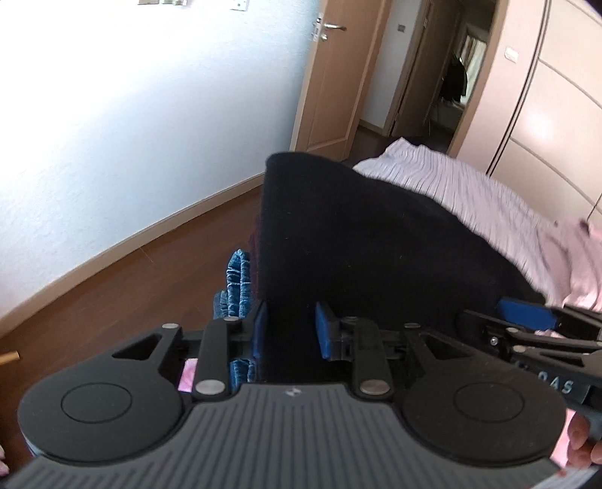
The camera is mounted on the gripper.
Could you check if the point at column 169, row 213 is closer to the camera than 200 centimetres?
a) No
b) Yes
b
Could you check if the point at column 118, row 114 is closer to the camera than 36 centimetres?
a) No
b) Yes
a
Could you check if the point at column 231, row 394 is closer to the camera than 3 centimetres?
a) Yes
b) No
b
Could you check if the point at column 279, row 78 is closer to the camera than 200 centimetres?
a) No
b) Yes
b
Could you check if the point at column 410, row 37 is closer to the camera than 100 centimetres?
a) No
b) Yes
a
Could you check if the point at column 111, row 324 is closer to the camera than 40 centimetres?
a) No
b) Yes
a
